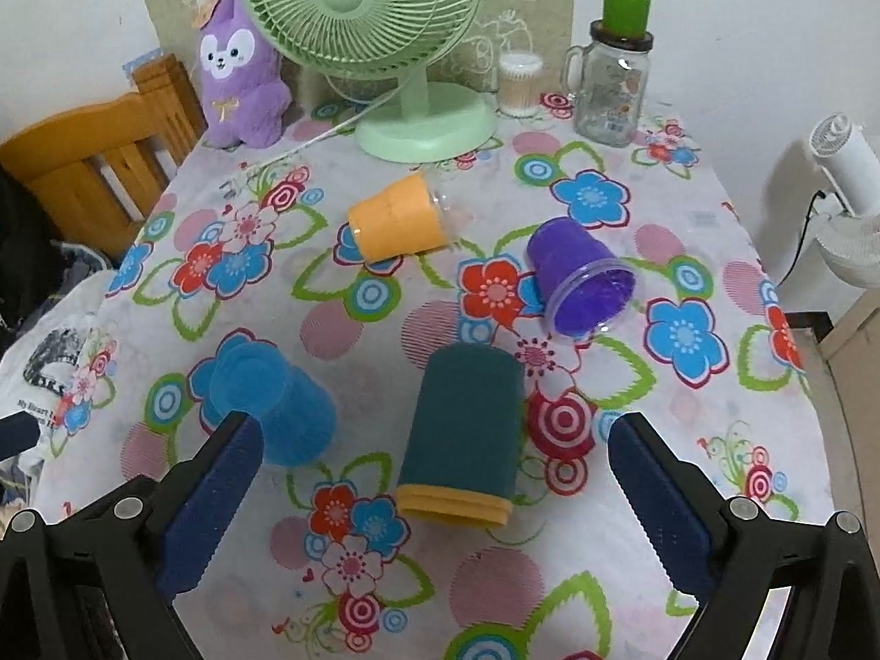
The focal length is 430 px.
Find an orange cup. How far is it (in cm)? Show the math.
Location: (404, 217)
Edges: (390, 185), (412, 253)
Size in pixels = √((412 − 390)² + (253 − 185)²) = 71 px
Physical size ≈ 5.9 cm
Distance = focal length × physical size / size in pixels = 430 × 5.9 / 71 = 35.7 cm
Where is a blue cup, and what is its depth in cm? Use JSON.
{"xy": [254, 380], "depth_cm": 23.2}
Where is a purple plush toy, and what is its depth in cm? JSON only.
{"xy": [246, 100], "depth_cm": 47.2}
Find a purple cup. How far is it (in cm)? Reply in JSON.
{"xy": [595, 301], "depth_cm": 32.4}
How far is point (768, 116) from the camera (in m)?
0.52
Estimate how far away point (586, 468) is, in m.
0.26
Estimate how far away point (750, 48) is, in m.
0.44
